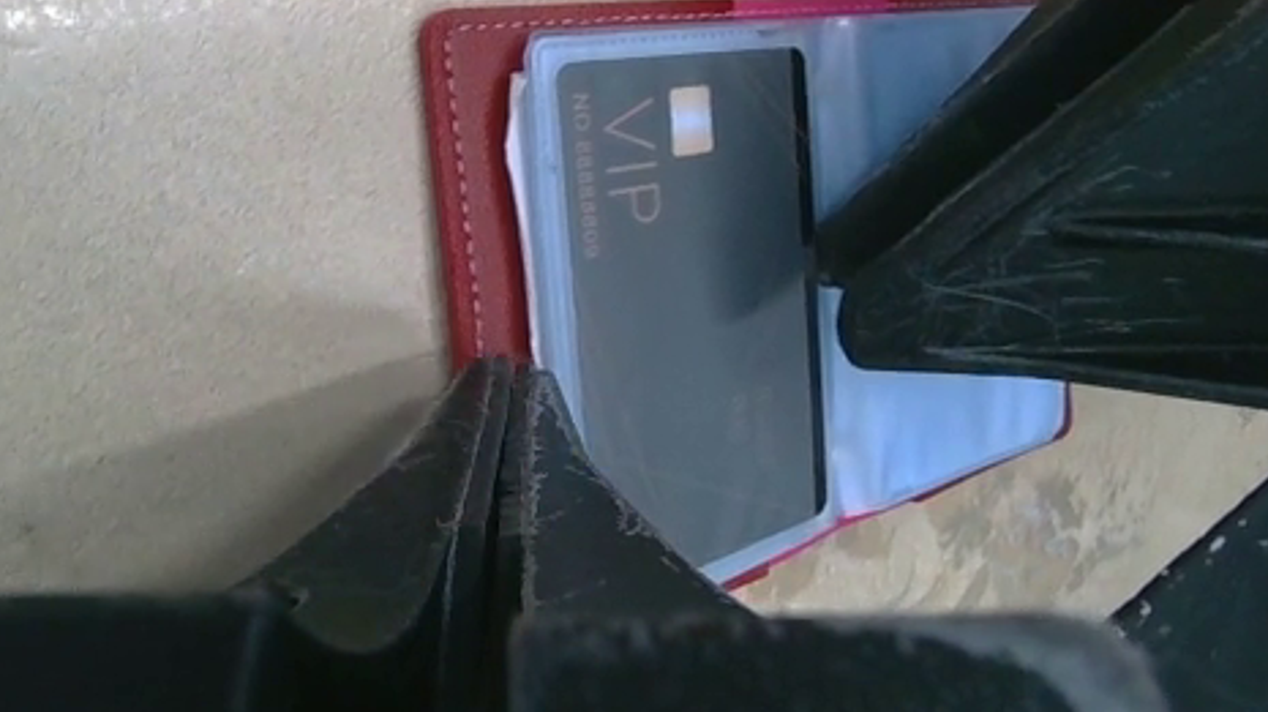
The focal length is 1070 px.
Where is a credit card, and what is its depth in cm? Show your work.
Position in the image: (688, 148)
Endpoints: (678, 57), (712, 560)
Span in the image = sqrt((712 - 678)**2 + (560 - 57)**2) = 504 px
Real span ~ 8.6 cm
Depth = focal length * real span / span in the image = 1070 * 8.6 / 504 = 18.3 cm
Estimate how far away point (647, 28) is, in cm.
16.9
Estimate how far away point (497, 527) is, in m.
0.089
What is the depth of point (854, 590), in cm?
21.7
